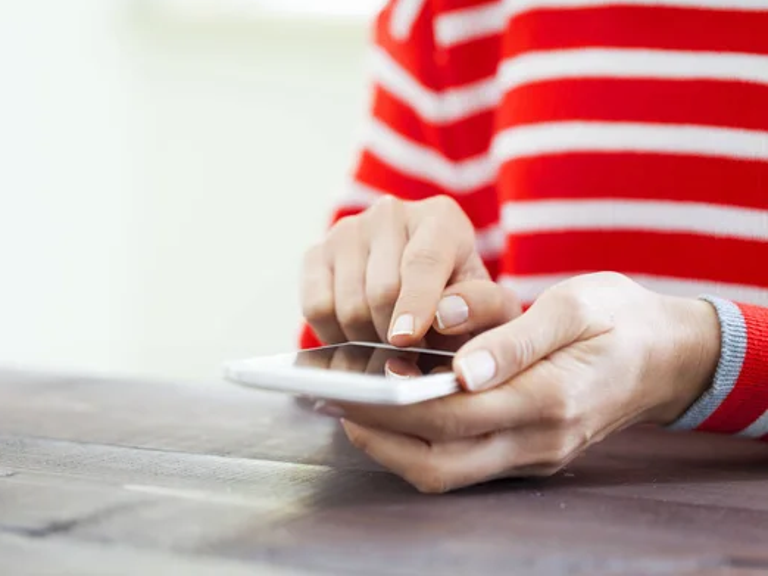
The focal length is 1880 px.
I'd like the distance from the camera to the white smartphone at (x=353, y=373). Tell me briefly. The range from the camera to the white smartphone at (x=353, y=373) is 0.853 m.
